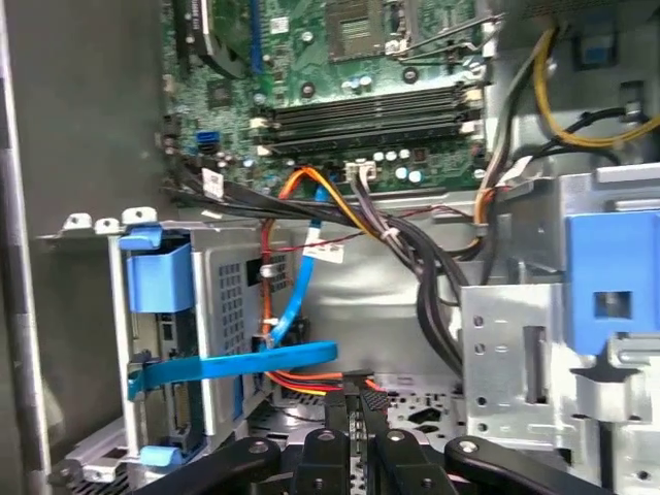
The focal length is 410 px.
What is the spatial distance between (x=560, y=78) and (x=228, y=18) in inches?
8.83

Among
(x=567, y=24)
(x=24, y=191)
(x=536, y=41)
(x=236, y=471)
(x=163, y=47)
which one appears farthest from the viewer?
(x=163, y=47)

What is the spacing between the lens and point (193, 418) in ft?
0.636

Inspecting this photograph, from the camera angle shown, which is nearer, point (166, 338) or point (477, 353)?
point (477, 353)

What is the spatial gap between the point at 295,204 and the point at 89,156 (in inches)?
4.98

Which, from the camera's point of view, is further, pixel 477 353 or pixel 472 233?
pixel 472 233

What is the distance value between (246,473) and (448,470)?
5.3cm

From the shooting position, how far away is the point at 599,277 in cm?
13.0

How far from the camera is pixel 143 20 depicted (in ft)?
1.014

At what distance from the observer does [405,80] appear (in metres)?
0.287

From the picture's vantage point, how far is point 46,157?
20.6 cm

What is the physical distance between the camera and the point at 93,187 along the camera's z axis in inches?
9.66

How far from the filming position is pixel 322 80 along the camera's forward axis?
30.1 centimetres

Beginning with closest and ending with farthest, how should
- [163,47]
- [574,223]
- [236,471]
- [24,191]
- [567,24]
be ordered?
[236,471], [574,223], [24,191], [567,24], [163,47]

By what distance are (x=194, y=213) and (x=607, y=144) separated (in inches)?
11.37

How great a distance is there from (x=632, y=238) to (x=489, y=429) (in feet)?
0.269

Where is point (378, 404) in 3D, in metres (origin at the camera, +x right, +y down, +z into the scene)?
(0.018, 0.055, 0.146)

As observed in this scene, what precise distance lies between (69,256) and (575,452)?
251 millimetres

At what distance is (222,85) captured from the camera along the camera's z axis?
319 millimetres

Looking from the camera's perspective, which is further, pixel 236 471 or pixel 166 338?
pixel 166 338

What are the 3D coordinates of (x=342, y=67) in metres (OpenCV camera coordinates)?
(0.011, -0.134, 0.297)

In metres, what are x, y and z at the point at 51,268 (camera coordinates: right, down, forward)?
(-0.140, 0.008, 0.205)

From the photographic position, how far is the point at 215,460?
3.91 inches
